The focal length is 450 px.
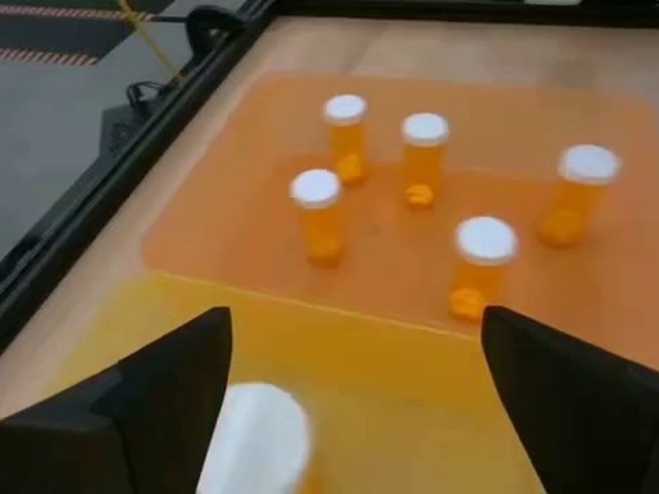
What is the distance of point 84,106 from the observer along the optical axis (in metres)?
2.11

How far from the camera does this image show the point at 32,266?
28.9 centimetres

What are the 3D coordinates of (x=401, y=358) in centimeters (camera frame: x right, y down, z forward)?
(3.2, 5.0, 20.1)

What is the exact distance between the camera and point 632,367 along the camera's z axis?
73mm

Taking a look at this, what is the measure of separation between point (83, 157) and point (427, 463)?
204.2cm

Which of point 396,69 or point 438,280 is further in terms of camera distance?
point 396,69

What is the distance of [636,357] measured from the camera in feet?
0.76

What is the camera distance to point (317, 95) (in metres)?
0.33

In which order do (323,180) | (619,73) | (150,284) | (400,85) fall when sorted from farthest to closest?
(619,73)
(400,85)
(323,180)
(150,284)

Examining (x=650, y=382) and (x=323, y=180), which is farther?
(x=323, y=180)

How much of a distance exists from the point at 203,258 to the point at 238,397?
5.95 inches

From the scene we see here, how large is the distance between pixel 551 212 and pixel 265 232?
0.18 metres

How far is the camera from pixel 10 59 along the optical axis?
8.274ft

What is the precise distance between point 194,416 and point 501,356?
0.07 meters

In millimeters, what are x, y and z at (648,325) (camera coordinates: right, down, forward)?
(173, 43, 242)

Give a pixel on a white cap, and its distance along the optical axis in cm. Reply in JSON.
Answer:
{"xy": [257, 432], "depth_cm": 15.7}

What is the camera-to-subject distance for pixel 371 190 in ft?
1.08

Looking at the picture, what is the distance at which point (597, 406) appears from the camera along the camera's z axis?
0.228 ft
